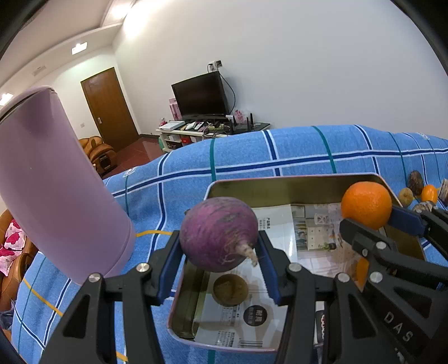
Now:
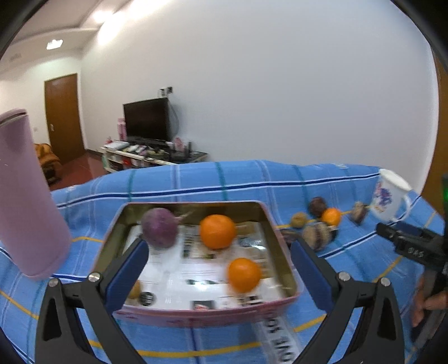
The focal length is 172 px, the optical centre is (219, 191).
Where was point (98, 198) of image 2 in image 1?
[168, 179]
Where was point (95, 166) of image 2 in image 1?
[151, 148]
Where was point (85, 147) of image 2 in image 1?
[139, 133]
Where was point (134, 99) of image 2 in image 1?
[182, 78]
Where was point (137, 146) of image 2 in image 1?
[195, 123]
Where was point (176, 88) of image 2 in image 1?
[224, 61]
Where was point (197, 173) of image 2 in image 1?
[296, 138]
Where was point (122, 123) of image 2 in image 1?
[174, 103]
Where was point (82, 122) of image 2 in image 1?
[131, 110]
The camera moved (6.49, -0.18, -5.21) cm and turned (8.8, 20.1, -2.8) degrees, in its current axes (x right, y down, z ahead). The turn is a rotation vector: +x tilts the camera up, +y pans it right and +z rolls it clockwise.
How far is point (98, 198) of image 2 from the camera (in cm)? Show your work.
Same point in image 1: (168, 179)
Lens distortion: too large to triangulate
Depth by eye ~ 24.1 cm
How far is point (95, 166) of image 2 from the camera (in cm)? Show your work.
Same point in image 1: (151, 148)
Lens distortion: too large to triangulate
Depth by eye ~ 247.7 cm
